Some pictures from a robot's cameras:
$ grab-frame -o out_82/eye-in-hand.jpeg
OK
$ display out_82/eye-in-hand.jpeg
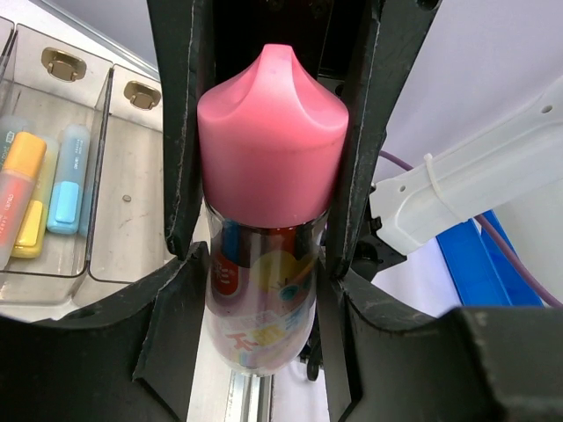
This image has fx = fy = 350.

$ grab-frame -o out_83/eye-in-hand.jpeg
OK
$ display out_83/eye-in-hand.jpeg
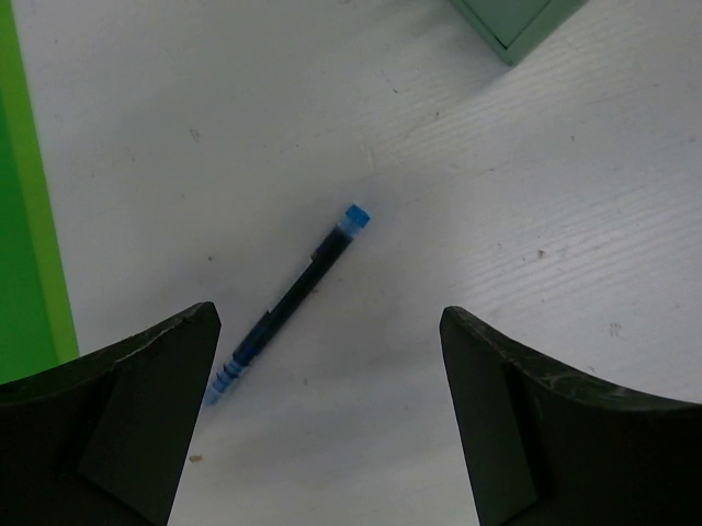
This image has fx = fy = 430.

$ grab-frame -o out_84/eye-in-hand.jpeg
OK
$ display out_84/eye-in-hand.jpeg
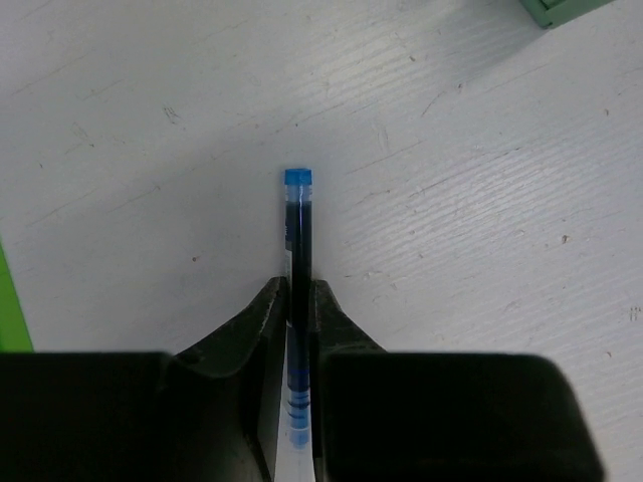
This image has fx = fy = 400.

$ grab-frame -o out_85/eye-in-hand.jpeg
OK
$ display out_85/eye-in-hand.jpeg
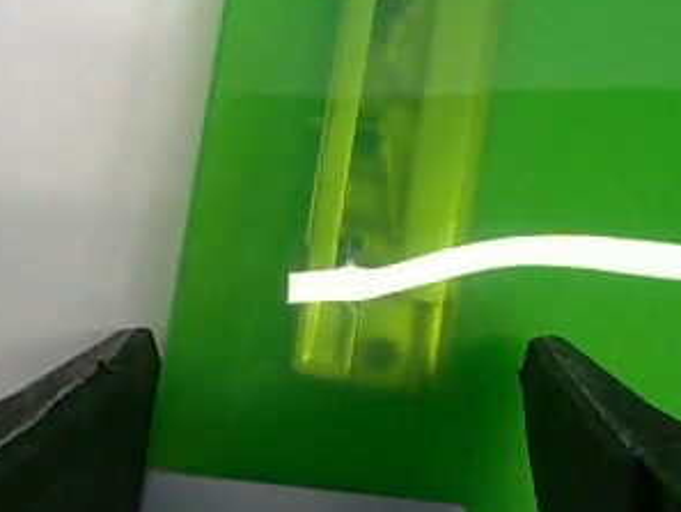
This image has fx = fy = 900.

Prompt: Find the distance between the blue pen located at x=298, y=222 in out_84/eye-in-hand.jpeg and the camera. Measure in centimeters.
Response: around 14.1 centimeters

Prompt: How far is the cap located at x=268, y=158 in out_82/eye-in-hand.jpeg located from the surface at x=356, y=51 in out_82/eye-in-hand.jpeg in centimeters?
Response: around 4.7 centimeters

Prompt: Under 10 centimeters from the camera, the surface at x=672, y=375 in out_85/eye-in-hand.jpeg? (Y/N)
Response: N

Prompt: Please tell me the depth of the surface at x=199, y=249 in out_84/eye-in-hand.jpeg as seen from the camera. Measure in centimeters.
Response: around 14.6 centimeters

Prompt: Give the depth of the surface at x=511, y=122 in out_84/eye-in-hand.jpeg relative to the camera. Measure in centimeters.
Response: around 13.5 centimeters

